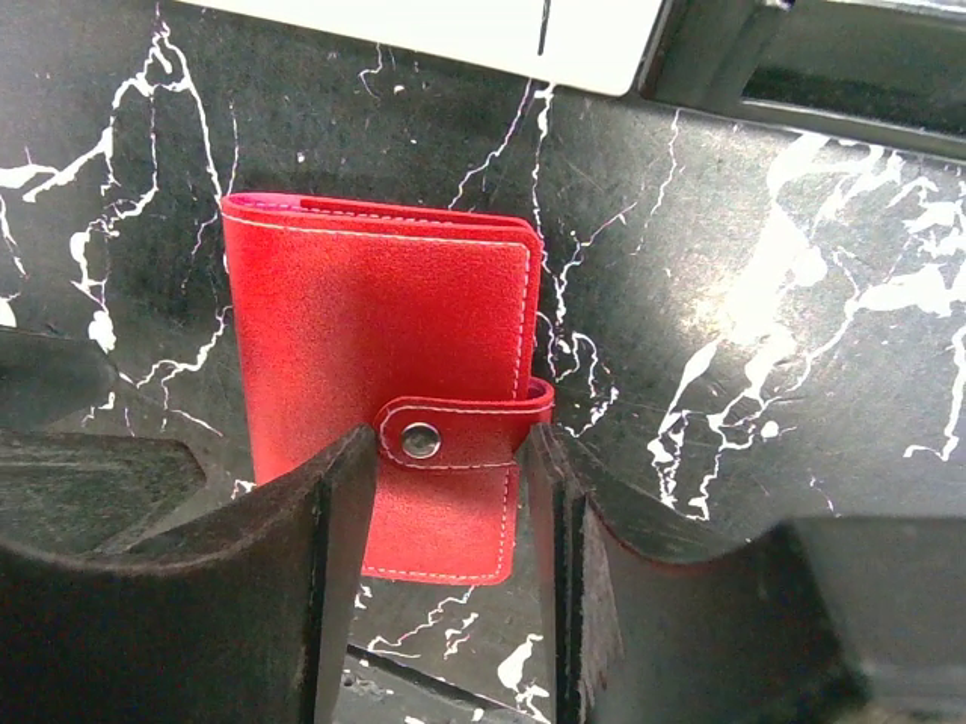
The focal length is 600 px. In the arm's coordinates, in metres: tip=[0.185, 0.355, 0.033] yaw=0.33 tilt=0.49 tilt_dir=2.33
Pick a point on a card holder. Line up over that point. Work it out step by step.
Card holder: at (387, 317)
Spot straight below the gripper: (451, 434)
Error right in the picture: about -0.013 m
Error up in the picture: about 0.032 m
Picture right, in the arm's axes = (cos(yaw), sin(yaw)) = (cos(0.33), sin(0.33)) = (0.946, 0.324)
Picture up, in the arm's axes = (-sin(yaw), cos(yaw)) = (-0.324, 0.946)
Move = error right * picture right + error up * picture up = -0.013 * (0.946, 0.324) + 0.032 * (-0.324, 0.946) = (-0.023, 0.026) m
Target = tip + move = (0.185, 0.355) + (-0.023, 0.026) = (0.162, 0.381) m
Distance to move = sqrt((-0.023)^2 + 0.026^2) = 0.035 m
Lined up before moving (within 0.02 m)? 0.035 >= 0.02, so no
